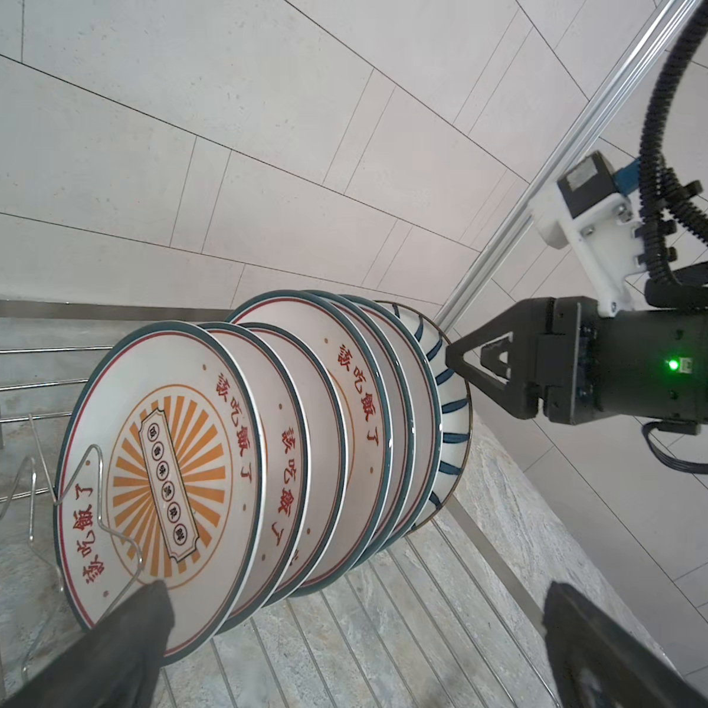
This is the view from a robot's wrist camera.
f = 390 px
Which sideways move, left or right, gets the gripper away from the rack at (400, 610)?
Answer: Left
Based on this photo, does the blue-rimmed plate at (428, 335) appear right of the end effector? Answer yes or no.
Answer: Yes
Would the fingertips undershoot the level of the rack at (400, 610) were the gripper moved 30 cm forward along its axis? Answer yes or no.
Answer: No
